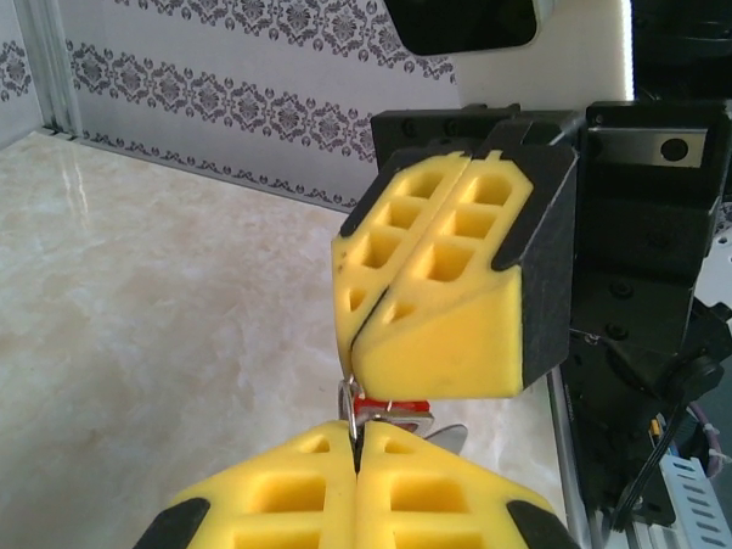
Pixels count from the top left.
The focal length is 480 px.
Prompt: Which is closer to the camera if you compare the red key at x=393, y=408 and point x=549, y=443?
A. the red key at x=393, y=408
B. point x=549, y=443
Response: A

